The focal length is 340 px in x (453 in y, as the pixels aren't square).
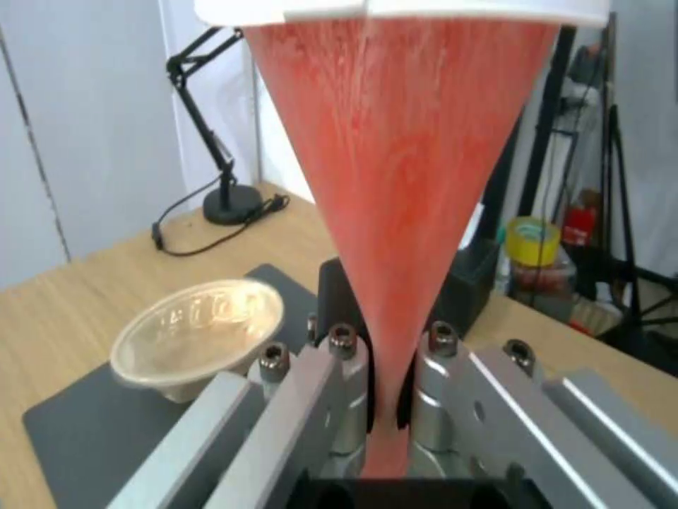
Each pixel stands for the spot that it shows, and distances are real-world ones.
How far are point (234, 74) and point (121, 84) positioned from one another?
36.0 cm

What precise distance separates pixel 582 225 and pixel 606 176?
10.33 inches

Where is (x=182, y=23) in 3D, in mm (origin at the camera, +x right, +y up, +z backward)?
(-471, 517, -1015)

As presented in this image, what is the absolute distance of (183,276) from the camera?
64.0cm

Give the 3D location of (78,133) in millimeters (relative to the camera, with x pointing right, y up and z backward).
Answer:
(-726, 252, -941)

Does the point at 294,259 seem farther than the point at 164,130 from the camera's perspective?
No

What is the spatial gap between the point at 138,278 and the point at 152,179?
62.4 centimetres

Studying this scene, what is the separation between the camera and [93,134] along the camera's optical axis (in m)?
0.971

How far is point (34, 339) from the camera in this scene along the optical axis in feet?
1.677

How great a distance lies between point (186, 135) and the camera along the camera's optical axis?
1.163m

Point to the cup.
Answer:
[402, 176]

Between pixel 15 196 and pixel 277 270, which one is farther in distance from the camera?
pixel 15 196

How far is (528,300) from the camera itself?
838 millimetres

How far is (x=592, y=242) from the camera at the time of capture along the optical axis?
2.234 metres

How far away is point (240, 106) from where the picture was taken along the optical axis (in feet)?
3.132

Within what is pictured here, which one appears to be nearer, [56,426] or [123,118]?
[56,426]

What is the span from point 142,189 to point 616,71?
2.843m

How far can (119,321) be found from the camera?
1.793 ft
